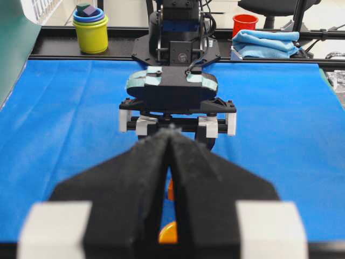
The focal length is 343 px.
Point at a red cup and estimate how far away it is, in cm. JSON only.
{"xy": [245, 23], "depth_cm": 96.1}
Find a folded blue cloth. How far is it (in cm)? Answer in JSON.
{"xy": [267, 43], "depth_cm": 89.1}
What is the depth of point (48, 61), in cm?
83.6
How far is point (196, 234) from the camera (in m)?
0.057
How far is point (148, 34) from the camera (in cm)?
96.3
